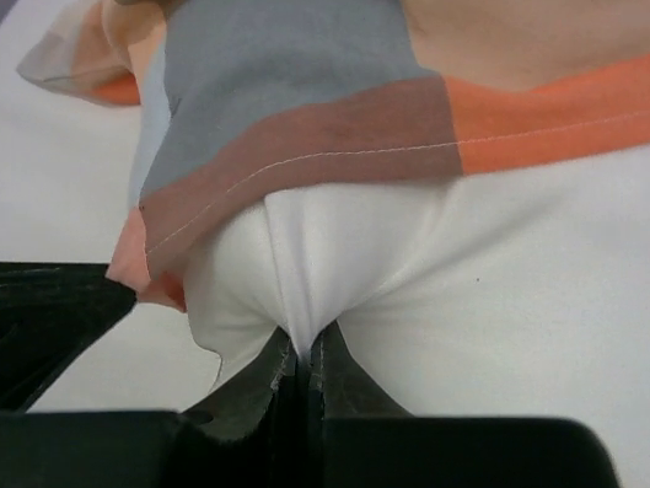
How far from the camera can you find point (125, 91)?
1.446 feet

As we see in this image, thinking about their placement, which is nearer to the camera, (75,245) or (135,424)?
(135,424)

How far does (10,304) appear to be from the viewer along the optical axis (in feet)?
0.483

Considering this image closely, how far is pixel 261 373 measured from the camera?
3.81 inches

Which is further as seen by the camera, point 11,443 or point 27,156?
point 27,156

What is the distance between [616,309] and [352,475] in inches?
11.13

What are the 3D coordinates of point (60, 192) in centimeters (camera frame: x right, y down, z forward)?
(-23.5, -4.6, 43.2)

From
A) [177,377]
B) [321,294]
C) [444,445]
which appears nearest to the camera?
[444,445]

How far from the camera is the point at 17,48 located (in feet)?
1.674

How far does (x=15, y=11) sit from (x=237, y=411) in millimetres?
626

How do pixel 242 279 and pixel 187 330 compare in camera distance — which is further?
pixel 187 330

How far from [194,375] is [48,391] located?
0.397ft

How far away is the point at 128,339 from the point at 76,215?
0.128 meters

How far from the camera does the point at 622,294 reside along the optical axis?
264 mm

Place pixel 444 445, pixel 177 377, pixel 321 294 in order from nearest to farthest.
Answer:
pixel 444 445
pixel 321 294
pixel 177 377

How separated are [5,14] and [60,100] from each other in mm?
186

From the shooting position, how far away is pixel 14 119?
477 millimetres

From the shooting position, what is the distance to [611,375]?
0.259 metres

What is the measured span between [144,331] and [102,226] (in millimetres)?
103

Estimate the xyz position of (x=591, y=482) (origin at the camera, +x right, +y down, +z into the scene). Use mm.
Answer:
(17, 15, 30)

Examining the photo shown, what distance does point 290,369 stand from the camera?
10.0 centimetres

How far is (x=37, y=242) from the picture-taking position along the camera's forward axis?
1.375 feet

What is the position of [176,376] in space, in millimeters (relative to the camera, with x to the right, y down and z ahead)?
(-108, 97, 350)
